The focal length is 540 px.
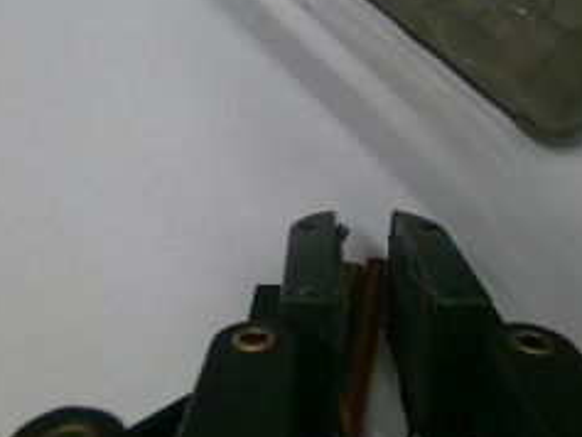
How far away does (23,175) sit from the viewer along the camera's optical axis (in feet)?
0.414

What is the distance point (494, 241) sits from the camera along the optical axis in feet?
0.372

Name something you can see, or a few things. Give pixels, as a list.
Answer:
- brown chopsticks [352,374]

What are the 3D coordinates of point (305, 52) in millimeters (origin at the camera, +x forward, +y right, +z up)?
(133, 4, 41)

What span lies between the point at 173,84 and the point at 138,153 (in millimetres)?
20

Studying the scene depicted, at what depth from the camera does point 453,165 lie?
120mm

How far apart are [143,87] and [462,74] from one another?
7.8 cm

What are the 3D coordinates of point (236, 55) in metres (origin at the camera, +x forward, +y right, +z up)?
(0.134, -0.013, 0.041)

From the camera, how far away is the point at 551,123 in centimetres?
11.4

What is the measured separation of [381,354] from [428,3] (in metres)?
0.077

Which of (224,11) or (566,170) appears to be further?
(224,11)

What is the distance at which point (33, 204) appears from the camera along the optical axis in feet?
0.406

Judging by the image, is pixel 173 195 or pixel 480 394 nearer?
pixel 480 394

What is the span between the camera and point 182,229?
11.9cm

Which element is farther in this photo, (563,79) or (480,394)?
(563,79)

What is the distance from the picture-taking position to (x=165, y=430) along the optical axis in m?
0.063

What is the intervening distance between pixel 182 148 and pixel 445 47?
0.216 feet

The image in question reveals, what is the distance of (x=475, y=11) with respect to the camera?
108mm
